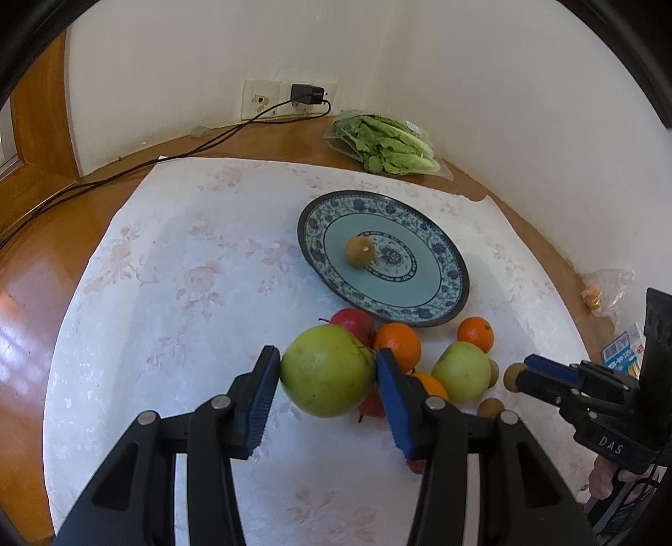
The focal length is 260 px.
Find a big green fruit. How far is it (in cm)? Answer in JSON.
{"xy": [327, 370], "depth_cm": 10.1}
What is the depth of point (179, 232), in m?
0.21
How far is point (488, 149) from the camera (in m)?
0.48
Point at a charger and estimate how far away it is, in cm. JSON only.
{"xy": [304, 93], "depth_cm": 42.9}
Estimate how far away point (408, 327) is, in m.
0.16
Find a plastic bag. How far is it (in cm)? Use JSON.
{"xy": [390, 146], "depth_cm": 37.3}
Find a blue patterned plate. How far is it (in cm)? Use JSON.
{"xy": [416, 281], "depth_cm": 23.2}
